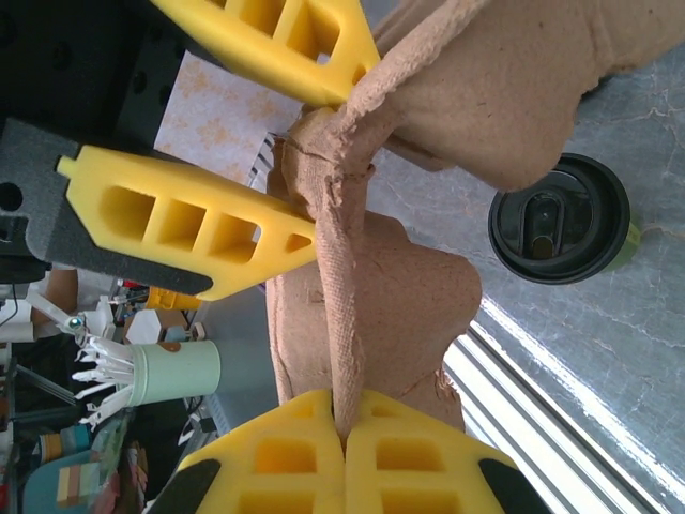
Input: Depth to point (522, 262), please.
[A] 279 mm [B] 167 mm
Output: [A] 279 mm
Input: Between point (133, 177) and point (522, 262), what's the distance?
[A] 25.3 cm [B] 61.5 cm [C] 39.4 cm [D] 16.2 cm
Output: [A] 25.3 cm
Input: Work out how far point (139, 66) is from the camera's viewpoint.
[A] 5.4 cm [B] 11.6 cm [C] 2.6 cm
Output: [B] 11.6 cm
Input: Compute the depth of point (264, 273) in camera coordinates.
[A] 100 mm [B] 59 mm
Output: [A] 100 mm
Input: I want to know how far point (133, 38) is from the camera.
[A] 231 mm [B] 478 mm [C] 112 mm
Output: [C] 112 mm
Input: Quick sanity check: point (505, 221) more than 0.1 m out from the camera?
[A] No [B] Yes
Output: [B] Yes
